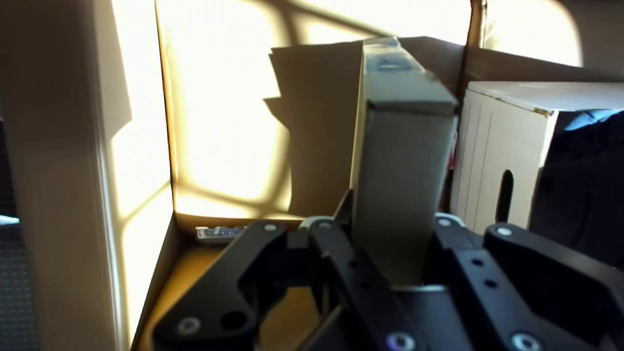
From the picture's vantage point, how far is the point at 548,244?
0.383 feet

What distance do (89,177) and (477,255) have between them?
458 millimetres

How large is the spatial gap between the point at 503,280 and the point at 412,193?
0.116ft

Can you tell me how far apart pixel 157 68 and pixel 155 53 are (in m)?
0.026

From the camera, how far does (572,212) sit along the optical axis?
55.9cm

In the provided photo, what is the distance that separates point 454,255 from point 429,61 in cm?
64.6

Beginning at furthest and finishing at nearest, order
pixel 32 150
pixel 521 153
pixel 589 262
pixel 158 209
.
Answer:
pixel 158 209 → pixel 521 153 → pixel 32 150 → pixel 589 262

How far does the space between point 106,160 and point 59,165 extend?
51 millimetres

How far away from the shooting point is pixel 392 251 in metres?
0.123

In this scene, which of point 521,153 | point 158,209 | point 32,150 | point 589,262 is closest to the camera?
point 589,262

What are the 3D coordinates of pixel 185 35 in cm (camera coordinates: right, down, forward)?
(-21.9, -24.4, 61.6)

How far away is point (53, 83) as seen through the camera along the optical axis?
40.5 centimetres

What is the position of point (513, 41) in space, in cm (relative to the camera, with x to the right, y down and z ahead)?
(37.9, -25.7, 68.0)

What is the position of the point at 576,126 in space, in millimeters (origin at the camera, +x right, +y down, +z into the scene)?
(391, -76, 532)

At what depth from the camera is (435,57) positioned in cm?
67.5

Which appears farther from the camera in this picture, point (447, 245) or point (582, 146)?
point (582, 146)

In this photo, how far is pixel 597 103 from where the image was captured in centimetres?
51.3

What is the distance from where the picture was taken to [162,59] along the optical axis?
62.3cm

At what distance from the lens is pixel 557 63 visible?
69.6cm

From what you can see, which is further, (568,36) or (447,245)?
(568,36)

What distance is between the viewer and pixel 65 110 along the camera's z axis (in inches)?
16.26

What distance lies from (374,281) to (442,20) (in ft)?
2.260

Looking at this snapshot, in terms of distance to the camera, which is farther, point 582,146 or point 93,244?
point 582,146
